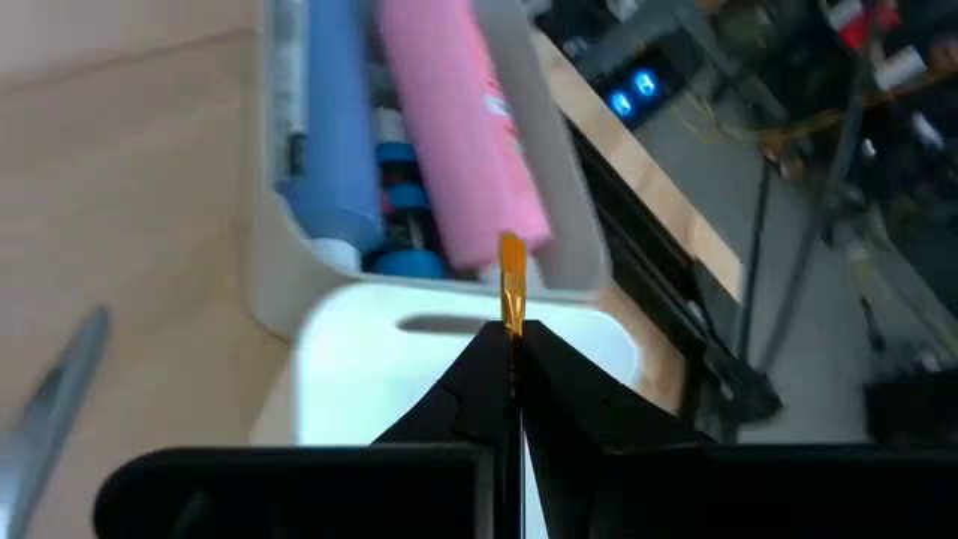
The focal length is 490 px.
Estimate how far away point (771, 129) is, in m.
3.727
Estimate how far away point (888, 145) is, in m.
3.431
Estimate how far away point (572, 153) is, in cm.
23.7
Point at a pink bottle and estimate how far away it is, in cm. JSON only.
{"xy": [481, 186], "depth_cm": 21.3}
